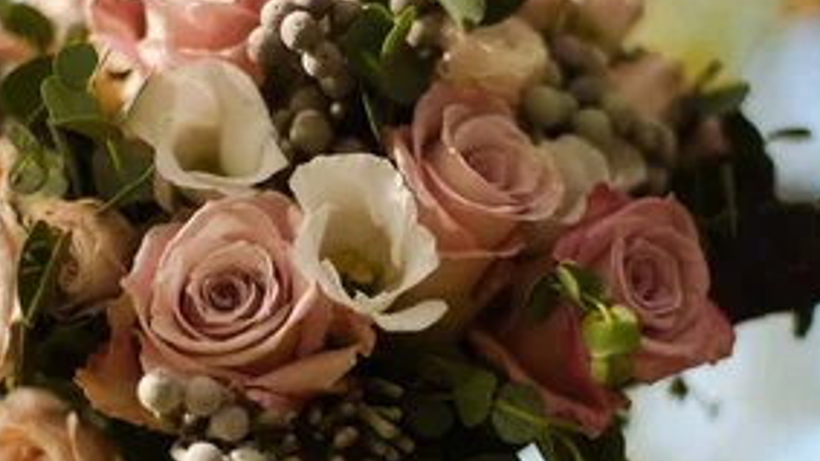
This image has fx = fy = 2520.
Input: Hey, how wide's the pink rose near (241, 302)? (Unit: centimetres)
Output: About 6.5 cm.
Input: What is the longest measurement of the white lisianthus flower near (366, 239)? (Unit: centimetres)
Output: About 5.3 cm.
